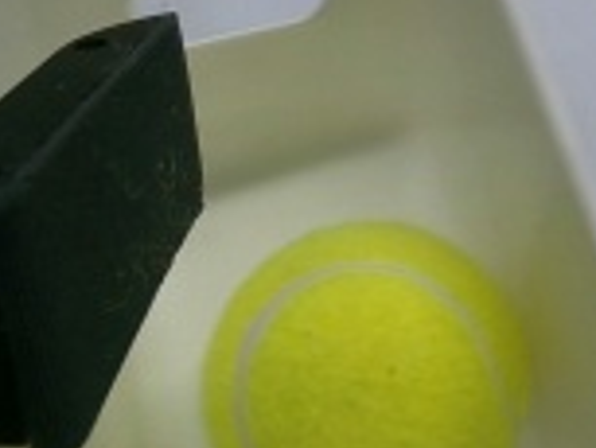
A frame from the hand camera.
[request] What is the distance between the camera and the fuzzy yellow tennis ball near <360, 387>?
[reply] Roughly 153 mm from the viewpoint.
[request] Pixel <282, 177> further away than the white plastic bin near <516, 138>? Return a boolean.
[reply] true
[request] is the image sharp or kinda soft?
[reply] soft and a bit blurry
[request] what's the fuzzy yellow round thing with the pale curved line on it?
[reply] a tennis ball
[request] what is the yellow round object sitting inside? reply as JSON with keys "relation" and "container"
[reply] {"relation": "in", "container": "white bin"}
